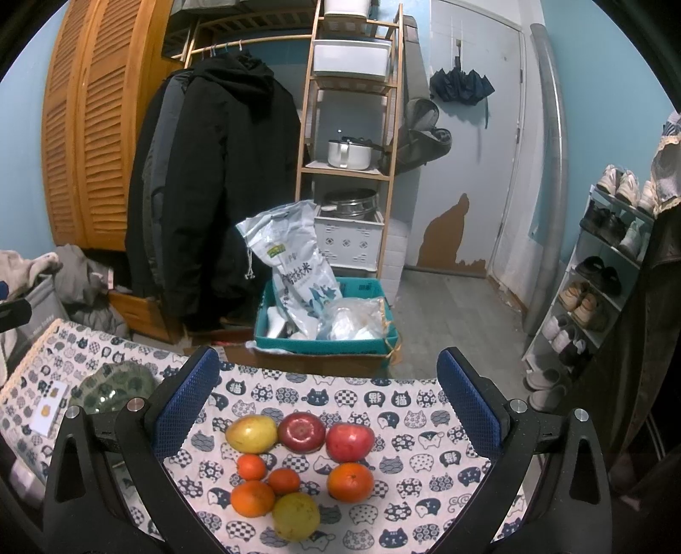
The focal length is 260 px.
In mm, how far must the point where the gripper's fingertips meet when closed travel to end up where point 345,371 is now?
576

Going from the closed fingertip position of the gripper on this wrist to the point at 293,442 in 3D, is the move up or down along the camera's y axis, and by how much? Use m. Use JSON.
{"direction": "down", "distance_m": 0.208}

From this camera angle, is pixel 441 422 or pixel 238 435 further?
pixel 441 422

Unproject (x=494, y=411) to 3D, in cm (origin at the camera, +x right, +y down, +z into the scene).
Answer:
(5.3, 4.3, 6.3)

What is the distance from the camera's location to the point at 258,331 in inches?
24.41

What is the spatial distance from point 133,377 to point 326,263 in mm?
598

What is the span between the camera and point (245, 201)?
0.648 meters

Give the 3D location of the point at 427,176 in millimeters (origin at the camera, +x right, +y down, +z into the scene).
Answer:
(605, -609, 1457)

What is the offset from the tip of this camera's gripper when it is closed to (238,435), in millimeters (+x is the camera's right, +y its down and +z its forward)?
(-131, 192, 182)

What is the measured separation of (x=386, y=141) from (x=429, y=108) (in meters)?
0.248

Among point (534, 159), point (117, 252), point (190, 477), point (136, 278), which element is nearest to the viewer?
point (190, 477)

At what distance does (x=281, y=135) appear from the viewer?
0.780 metres

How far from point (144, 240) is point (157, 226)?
0.080m

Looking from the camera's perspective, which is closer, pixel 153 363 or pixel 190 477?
pixel 190 477

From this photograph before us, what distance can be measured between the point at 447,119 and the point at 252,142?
1255 mm

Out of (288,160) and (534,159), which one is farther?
(534,159)

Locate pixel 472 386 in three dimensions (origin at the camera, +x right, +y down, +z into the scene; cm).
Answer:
(5.2, 4.0, 7.8)

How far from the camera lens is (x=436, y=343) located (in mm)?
1139

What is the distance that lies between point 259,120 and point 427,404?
0.889 m

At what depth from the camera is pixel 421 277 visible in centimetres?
168.9

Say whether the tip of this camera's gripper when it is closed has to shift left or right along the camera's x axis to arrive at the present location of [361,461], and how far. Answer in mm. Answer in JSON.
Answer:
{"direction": "right", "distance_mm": 52}

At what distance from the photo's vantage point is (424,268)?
5.796ft

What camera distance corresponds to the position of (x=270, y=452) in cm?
34.6

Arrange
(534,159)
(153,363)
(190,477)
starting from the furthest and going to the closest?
(534,159) → (153,363) → (190,477)

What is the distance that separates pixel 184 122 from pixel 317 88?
564 mm

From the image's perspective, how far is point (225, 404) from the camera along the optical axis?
1.328 ft

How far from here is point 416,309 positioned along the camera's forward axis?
1.370 metres
